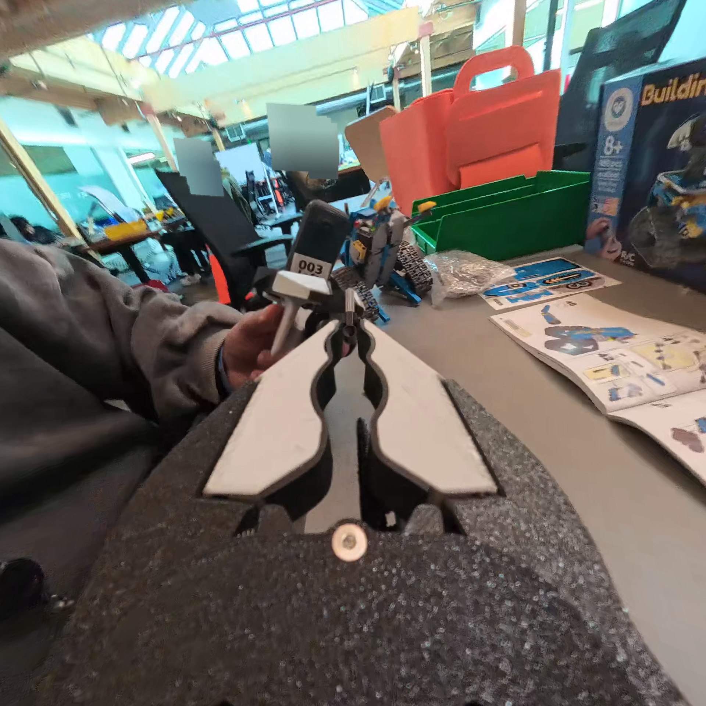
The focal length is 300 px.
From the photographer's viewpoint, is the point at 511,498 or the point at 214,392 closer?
the point at 511,498

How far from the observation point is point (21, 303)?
272mm

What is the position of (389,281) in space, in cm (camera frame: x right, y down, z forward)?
(6.1, -11.9, 49.0)

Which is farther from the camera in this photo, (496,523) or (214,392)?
(214,392)

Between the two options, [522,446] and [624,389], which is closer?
[522,446]

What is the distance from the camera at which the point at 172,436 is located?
0.381m

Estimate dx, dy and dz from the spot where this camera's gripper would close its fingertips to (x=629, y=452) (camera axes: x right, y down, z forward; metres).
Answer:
(0.201, 0.087, 0.062)

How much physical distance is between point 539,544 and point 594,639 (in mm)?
14

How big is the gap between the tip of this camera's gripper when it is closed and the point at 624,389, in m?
0.251

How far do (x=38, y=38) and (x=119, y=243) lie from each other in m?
2.988

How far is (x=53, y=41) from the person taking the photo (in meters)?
3.442

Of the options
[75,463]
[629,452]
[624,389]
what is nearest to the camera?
[629,452]

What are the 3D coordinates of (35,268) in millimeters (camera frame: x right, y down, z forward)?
(-311, -82, 291)

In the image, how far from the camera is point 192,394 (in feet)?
1.068

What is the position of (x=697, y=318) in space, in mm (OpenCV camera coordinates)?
(363, -36, 312)

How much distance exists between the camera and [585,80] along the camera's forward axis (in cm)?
104.3

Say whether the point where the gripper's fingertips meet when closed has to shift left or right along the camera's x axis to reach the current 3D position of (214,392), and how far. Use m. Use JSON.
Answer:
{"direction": "left", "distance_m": 0.146}

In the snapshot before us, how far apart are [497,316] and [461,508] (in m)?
0.382

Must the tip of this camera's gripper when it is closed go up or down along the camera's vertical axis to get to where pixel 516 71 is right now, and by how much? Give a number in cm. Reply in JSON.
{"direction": "up", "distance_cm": 55.4}

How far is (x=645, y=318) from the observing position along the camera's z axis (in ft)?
1.047

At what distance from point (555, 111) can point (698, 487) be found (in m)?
0.766

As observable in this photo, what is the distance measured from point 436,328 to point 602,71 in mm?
1270

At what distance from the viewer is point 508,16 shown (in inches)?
152.24

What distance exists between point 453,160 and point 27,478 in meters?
0.798

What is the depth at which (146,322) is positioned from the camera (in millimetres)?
357

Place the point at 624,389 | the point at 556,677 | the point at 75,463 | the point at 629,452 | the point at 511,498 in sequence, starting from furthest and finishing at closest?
the point at 75,463 > the point at 624,389 > the point at 629,452 > the point at 511,498 > the point at 556,677

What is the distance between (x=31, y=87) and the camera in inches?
168.44
